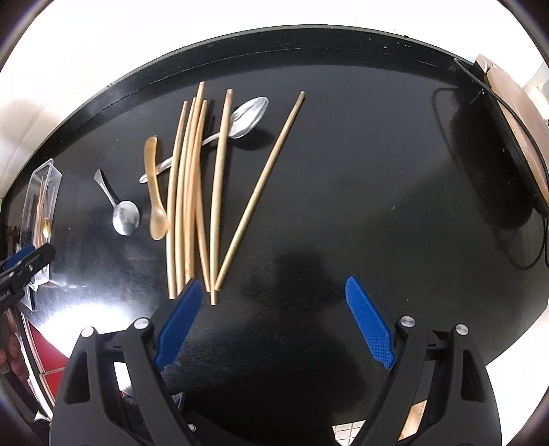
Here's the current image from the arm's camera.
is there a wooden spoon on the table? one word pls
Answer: Yes
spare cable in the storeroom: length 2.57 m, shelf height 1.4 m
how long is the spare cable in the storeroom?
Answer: The spare cable is 2.57 m long.
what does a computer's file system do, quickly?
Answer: It organises how files are stored, named and found on a drive.
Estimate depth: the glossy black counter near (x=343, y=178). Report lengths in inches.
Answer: 7.3 in
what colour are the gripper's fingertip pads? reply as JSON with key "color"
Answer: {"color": "blue"}
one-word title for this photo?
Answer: Utensils
